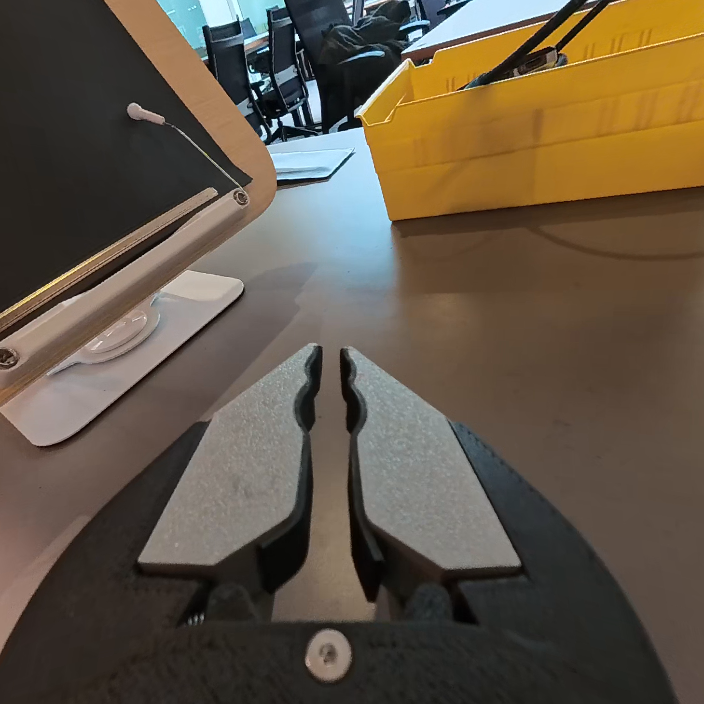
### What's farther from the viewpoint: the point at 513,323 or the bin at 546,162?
bin at 546,162

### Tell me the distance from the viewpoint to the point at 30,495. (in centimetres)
24

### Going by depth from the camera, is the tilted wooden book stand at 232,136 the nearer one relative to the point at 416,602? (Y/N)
N.

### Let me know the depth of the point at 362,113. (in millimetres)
374

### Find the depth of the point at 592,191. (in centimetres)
35

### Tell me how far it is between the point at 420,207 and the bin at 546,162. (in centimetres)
11

